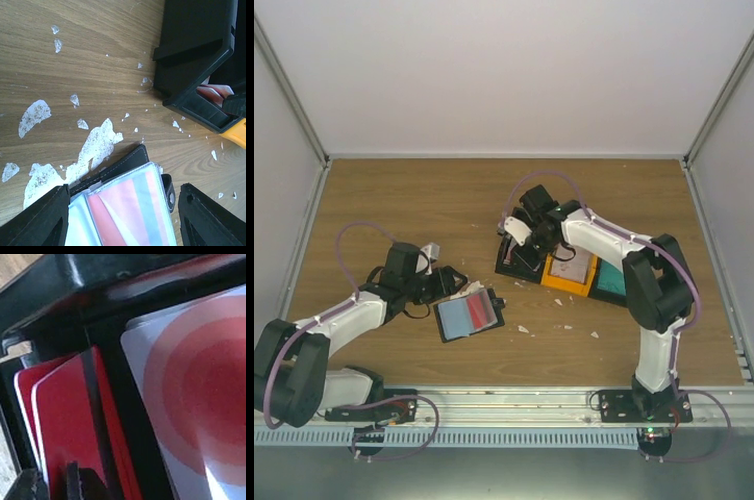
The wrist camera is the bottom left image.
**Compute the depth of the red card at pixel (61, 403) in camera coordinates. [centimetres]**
Roughly 9.7 cm from the viewpoint.

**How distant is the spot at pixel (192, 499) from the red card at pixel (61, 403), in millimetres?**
Roughly 66 mm in a straight line.

